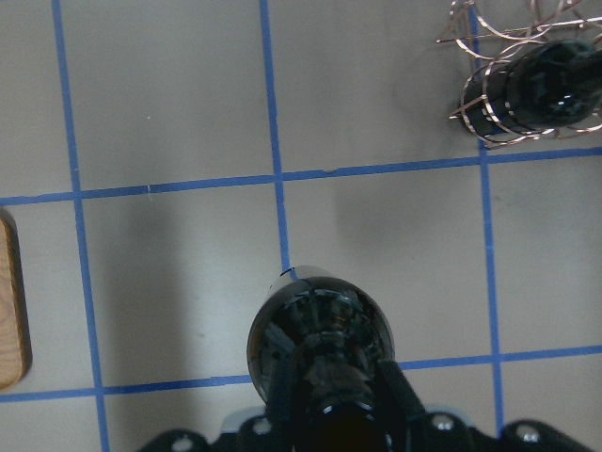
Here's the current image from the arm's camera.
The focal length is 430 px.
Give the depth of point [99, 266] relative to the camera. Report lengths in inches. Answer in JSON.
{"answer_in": 20.5}
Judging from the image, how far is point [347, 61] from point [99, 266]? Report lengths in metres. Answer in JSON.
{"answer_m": 0.382}
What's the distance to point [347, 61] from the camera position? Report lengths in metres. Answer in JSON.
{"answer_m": 0.507}
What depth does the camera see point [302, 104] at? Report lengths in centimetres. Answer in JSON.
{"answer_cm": 51.0}
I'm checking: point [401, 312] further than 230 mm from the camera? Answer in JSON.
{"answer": true}
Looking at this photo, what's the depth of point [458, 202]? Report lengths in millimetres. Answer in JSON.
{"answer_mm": 516}
